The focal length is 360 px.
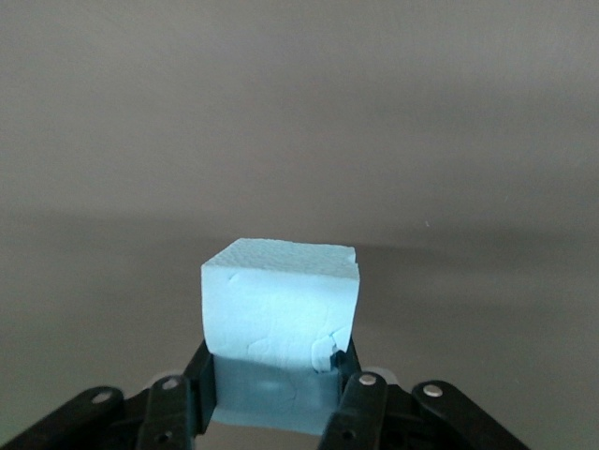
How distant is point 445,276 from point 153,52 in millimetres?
278

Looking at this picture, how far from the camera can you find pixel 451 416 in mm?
96

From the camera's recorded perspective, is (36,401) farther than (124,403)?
Yes

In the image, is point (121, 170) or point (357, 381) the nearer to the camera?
point (357, 381)

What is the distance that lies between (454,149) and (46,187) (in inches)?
12.45

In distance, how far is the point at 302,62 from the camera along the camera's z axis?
255 millimetres

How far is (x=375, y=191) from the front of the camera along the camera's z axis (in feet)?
0.904

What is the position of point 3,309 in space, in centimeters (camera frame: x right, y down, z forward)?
(-26.1, 7.0, 31.3)

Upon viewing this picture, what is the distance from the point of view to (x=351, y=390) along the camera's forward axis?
0.111m

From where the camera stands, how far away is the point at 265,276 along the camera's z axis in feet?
0.427

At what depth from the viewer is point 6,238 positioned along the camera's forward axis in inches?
11.68

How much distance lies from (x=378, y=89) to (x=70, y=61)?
8.78 inches

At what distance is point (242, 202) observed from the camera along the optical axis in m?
0.282

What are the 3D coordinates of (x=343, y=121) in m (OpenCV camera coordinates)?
(0.030, -0.078, 0.264)

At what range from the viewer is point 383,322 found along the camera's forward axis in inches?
11.92

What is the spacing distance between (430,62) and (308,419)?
9.33 inches

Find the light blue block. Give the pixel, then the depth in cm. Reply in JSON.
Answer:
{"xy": [281, 300], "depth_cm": 13.1}

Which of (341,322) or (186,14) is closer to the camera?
(341,322)
